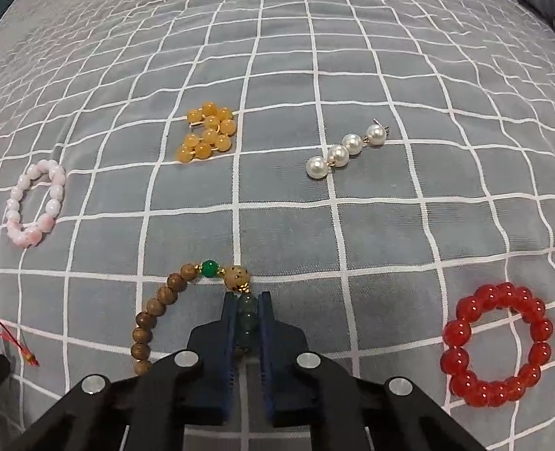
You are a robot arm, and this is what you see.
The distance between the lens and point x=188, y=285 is 5.3 inches.
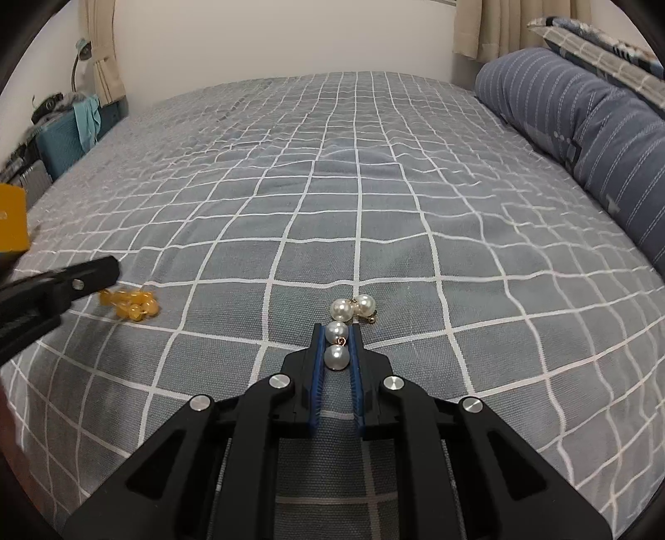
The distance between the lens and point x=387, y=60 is 27.0 inches.
